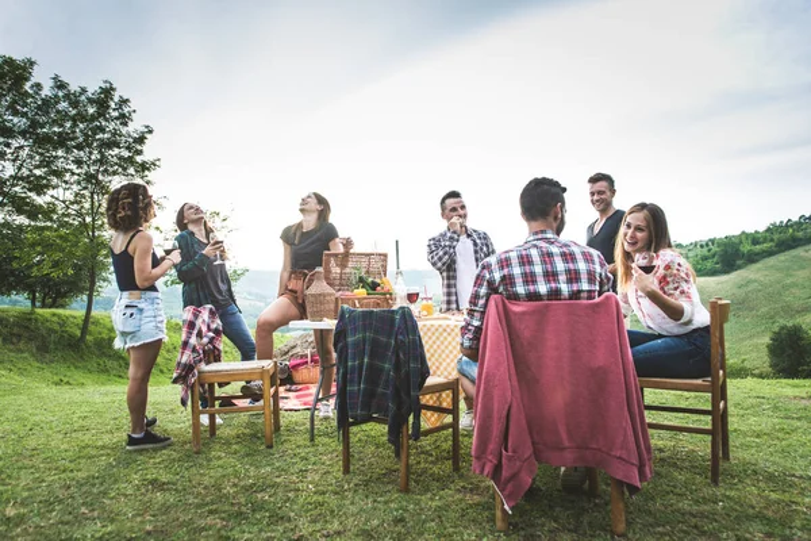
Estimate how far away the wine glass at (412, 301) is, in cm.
371.7
